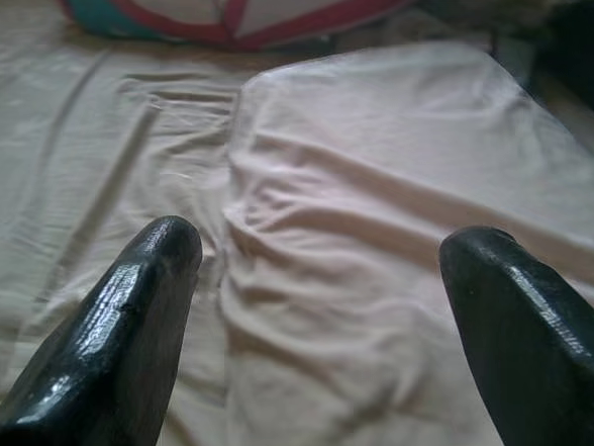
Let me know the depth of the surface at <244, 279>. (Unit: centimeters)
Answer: 34.6 cm
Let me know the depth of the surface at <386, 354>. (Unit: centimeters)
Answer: 25.7 cm
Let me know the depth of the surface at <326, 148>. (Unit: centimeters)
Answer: 43.1 cm
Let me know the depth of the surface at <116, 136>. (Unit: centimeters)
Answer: 65.0 cm
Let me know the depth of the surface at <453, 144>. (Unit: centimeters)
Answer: 42.6 cm
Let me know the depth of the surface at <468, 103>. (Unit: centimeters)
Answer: 48.3 cm
